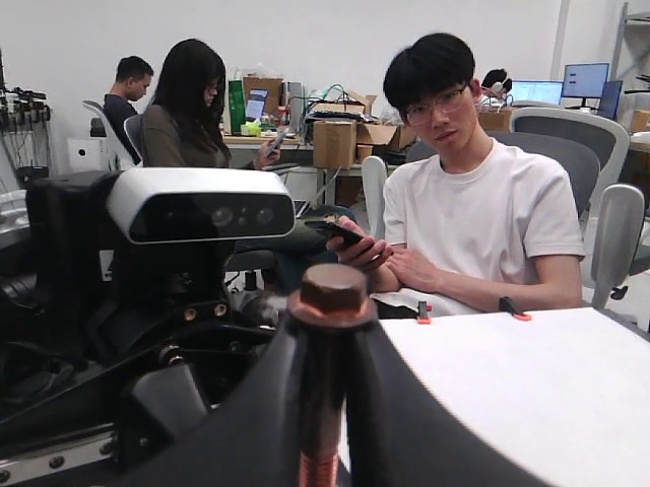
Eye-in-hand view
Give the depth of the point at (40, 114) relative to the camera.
The point at (40, 114) sits about 310.6cm away.

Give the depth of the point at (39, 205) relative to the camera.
The point at (39, 205) sits about 24.7cm away.

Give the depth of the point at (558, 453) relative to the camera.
The point at (558, 453) sits about 42.8cm away.

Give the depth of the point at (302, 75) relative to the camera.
The point at (302, 75) sits about 340.1cm away.

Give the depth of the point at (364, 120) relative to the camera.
The point at (364, 120) sits about 214.4cm away.

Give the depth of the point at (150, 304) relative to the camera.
The point at (150, 304) sits about 20.5cm away.

